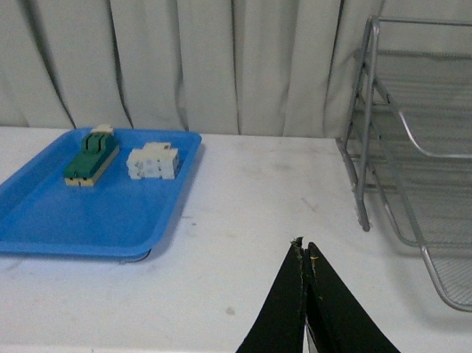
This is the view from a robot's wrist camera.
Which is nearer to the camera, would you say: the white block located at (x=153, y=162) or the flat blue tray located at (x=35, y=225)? flat blue tray
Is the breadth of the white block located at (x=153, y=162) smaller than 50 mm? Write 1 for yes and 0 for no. 0
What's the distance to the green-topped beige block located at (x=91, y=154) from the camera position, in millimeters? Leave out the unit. 611
